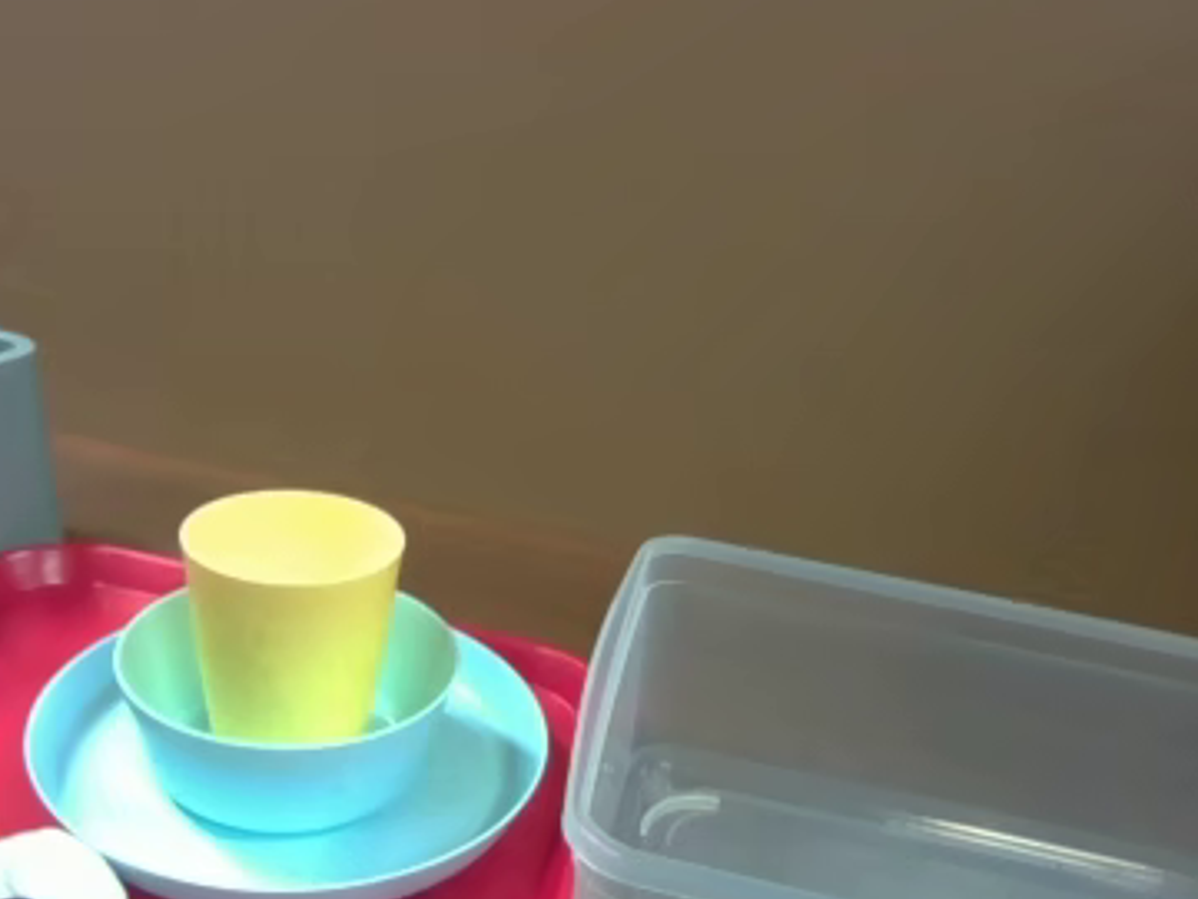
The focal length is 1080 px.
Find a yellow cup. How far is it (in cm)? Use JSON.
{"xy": [290, 549], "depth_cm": 37.5}
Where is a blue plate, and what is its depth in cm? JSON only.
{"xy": [346, 867], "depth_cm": 34.8}
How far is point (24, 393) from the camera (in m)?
0.495
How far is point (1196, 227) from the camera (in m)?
0.513
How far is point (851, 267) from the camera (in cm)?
55.0
